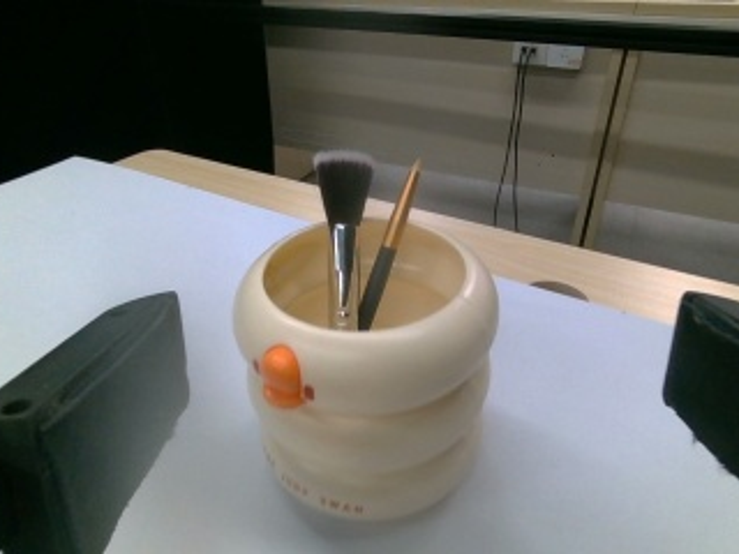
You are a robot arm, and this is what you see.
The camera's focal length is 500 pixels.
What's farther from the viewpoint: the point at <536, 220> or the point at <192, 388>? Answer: point at <536, 220>
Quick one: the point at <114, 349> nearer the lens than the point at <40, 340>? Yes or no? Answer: Yes.
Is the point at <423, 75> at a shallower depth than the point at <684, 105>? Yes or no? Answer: No.
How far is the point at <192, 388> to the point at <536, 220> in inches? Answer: 56.0
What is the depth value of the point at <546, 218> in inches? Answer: 59.9
